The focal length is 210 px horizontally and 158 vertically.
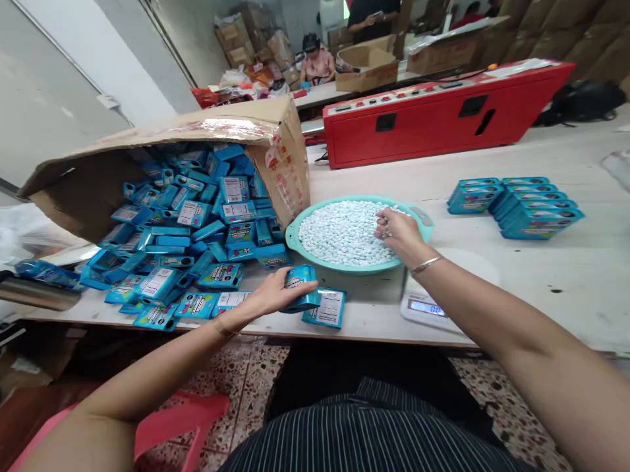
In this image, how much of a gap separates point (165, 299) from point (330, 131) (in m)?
0.89

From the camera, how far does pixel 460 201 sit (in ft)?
2.00

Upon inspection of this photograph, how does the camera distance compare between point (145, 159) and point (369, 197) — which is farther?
point (145, 159)

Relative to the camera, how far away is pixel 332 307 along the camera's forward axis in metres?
0.44

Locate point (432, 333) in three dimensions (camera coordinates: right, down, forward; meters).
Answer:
(0.219, 0.247, 0.424)

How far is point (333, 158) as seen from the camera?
0.89 meters

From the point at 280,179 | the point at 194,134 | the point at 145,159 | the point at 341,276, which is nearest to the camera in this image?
the point at 194,134

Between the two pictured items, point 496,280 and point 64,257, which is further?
point 64,257

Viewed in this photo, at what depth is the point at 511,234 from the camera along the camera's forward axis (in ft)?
1.84

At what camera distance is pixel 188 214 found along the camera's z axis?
567mm

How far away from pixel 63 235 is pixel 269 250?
35.22 inches

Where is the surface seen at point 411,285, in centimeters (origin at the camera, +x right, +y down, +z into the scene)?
(20.5, 14.1, 47.7)

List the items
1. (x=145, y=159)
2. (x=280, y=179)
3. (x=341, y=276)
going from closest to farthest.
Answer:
1. (x=280, y=179)
2. (x=341, y=276)
3. (x=145, y=159)

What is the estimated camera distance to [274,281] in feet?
1.19

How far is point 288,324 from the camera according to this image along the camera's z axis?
462 millimetres

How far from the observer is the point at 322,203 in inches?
23.97

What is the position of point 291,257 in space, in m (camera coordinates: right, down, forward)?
(-0.068, 0.081, 0.570)

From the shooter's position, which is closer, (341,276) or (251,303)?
(251,303)

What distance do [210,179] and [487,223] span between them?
805 mm

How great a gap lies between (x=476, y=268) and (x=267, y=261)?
1.548 ft

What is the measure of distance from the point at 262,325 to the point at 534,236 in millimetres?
693

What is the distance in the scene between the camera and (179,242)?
1.676ft

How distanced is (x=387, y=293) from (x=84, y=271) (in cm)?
93.0
